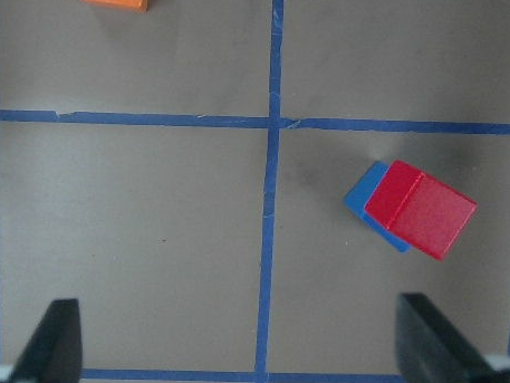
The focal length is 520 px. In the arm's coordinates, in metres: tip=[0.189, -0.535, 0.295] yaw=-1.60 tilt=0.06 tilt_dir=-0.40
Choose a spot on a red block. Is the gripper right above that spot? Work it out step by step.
Red block: at (411, 203)
Spot straight below the gripper: (203, 168)
Error right in the picture ≈ 0.141 m
Error up in the picture ≈ -0.013 m
Picture right, in the arm's axes = (cos(yaw), sin(yaw)) = (cos(-1.60), sin(-1.60)) = (-0.029, -1.000)
Picture up, in the arm's axes = (-sin(yaw), cos(yaw)) = (1.000, -0.029)
Move = error right × picture right + error up × picture up = 0.141 × (-0.029, -1.000) + (-0.013) × (1.000, -0.029) = (-0.017, -0.141) m
Target = tip + move = (0.189, -0.535) + (-0.017, -0.141) = (0.172, -0.676) m
Length of the move = √((-0.017)² + (-0.141)²) = 0.142 m
Lined up (within 0.02 m)? 0.142 ≥ 0.02, so no
